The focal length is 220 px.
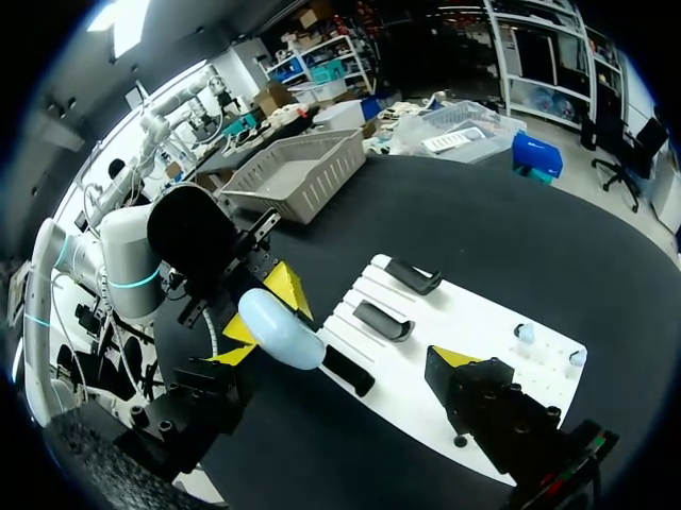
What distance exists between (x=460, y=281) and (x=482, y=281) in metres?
0.03

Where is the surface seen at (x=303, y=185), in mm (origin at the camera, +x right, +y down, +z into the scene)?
(-69, -137, 355)

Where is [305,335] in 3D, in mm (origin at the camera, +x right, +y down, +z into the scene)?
(-20, 35, 109)

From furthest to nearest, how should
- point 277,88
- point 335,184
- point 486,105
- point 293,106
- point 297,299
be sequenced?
1. point 277,88
2. point 293,106
3. point 486,105
4. point 335,184
5. point 297,299

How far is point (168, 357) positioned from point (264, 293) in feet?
1.52

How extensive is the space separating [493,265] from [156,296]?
0.48 metres

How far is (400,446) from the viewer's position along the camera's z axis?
0.16 metres

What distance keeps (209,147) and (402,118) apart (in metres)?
2.73

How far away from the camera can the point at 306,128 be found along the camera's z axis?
121.7 cm

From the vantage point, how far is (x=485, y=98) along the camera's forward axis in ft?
6.54

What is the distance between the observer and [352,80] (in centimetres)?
263.7

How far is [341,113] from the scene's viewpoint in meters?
1.39

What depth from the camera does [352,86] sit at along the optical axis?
255.6 centimetres

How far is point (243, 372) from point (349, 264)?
24.4cm

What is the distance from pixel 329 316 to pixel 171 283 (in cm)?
19.9

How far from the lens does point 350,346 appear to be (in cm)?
23.5

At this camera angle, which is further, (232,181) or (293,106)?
(293,106)

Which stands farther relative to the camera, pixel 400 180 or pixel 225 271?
pixel 400 180

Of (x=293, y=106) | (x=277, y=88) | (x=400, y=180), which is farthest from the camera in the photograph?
(x=277, y=88)

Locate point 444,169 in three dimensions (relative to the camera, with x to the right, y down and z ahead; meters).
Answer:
(0.185, -0.182, 0.361)

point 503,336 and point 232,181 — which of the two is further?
point 232,181

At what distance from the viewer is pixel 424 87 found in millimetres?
2719

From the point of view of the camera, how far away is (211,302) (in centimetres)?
15.6
